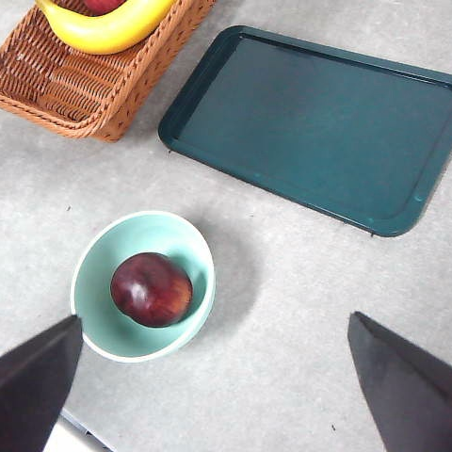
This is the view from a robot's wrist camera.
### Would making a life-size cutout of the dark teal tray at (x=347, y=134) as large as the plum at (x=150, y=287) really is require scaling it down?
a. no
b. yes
b. yes

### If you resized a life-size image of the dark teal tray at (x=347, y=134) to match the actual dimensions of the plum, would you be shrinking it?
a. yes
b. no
a. yes

